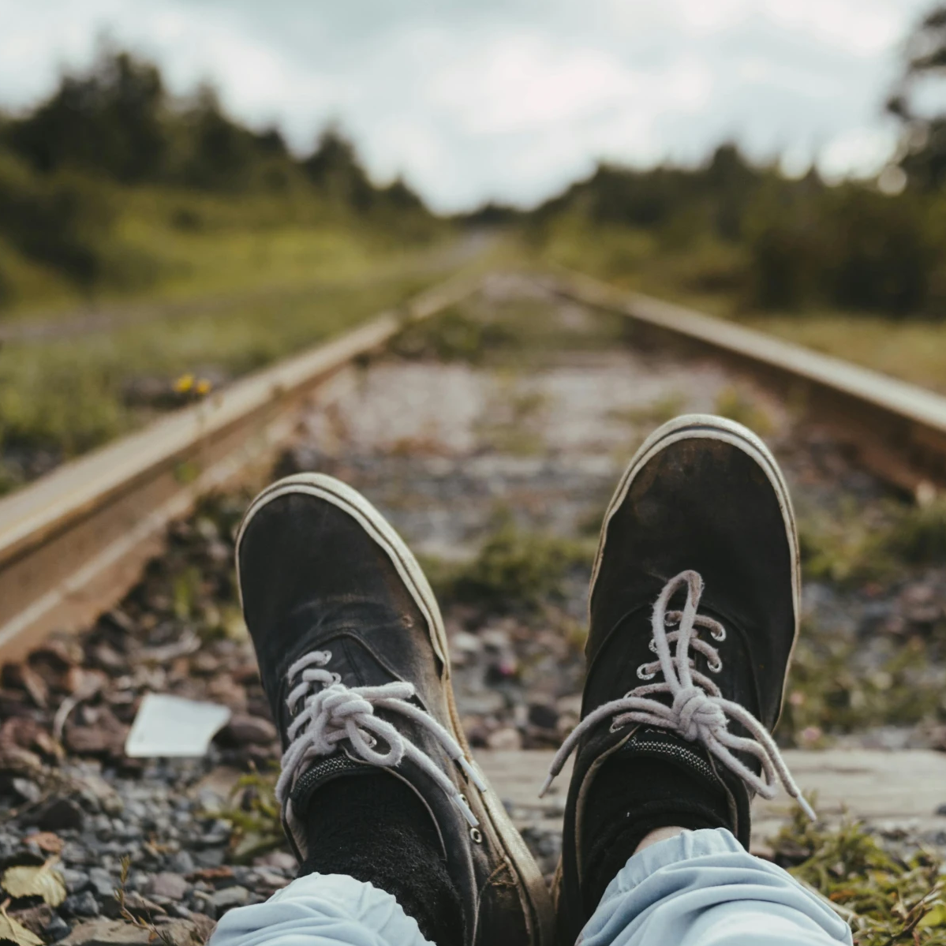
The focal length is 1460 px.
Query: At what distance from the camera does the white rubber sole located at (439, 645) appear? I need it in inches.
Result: 27.9 in
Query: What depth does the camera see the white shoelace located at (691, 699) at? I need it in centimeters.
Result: 60.9 cm
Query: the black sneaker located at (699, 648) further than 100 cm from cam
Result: no
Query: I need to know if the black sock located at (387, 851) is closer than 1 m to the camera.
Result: yes
